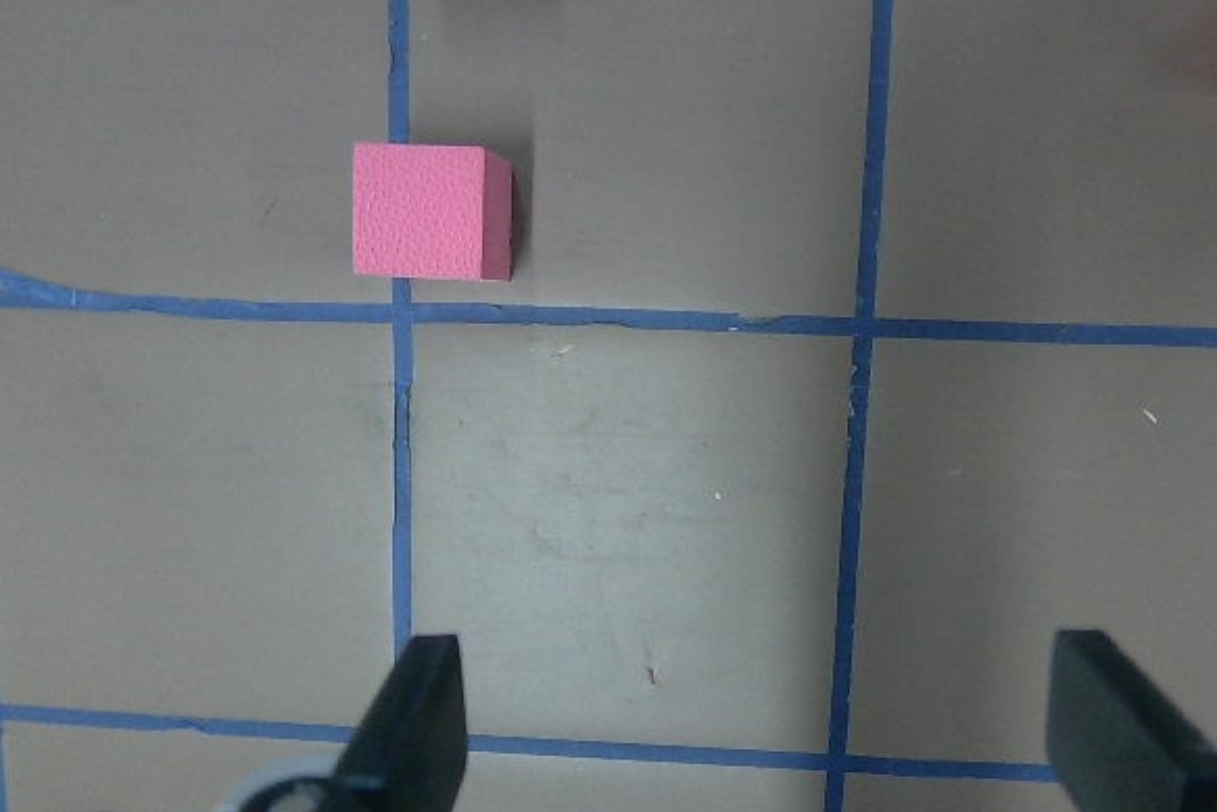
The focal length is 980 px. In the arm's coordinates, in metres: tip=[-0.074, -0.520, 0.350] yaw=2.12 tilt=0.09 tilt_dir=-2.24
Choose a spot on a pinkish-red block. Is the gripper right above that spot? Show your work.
Pinkish-red block: pixel (428, 205)
Where the gripper would land: (744, 405)
Offset right in the picture ≈ -0.143 m
Offset up in the picture ≈ 0.099 m
Picture right, in the arm's axes = (cos(yaw), sin(yaw)) = (cos(2.12), sin(2.12)) = (-0.522, 0.853)
Picture up, in the arm's axes = (-sin(yaw), cos(yaw)) = (-0.853, -0.522)
Move = offset right * picture right + offset up * picture up = -0.143 * (-0.522, 0.853) + 0.099 * (-0.853, -0.522) = (-0.010, -0.174) m
Target = tip + move = (-0.074, -0.520) + (-0.010, -0.174) = (-0.084, -0.694) m
Length of the move = sqrt((-0.010)^2 + (-0.174)^2) = 0.174 m
Lined up (within 0.02 m)? 0.174 >= 0.02, so no
